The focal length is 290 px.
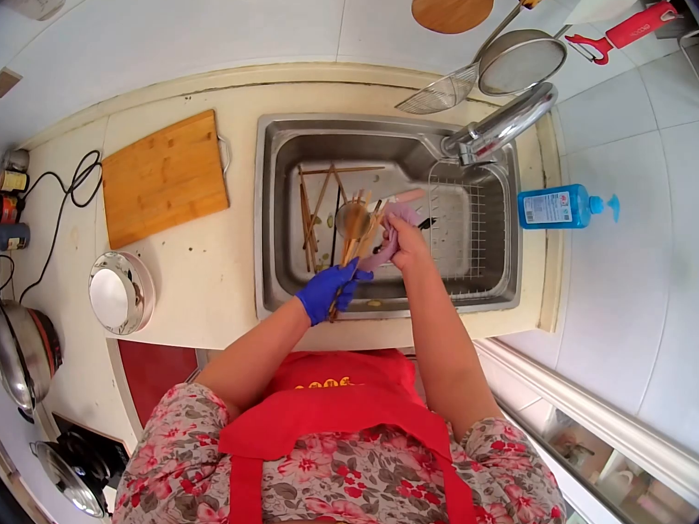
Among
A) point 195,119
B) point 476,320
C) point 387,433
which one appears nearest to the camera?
point 387,433

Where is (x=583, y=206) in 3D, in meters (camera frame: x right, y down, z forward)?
(0.485, -0.114, 0.431)

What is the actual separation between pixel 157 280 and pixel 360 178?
0.58 m

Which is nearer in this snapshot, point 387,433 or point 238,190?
point 387,433

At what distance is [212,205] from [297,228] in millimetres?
257

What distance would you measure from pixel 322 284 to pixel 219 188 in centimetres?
29.1

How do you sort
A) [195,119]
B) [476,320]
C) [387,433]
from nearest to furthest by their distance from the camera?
[387,433]
[195,119]
[476,320]

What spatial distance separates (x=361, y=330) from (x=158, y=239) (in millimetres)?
486

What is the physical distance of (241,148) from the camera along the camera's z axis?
0.52 meters

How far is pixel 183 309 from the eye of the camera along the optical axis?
526mm

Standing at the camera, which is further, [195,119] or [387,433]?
[195,119]

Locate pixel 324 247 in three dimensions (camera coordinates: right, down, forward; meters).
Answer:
(-0.067, -0.039, 0.762)

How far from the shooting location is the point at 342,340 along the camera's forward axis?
0.59 meters

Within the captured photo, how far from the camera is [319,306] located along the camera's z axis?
449mm

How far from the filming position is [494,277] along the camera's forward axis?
0.66 metres

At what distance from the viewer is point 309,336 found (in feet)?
1.98

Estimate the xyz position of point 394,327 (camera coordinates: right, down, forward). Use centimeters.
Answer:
(9.7, 14.0, 58.8)

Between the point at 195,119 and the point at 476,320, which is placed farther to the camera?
the point at 476,320

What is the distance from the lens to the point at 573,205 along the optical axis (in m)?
0.44

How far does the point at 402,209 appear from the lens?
535 millimetres

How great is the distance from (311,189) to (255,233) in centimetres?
25.6

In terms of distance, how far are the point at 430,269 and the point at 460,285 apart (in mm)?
238

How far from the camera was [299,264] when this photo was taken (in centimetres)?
73.5
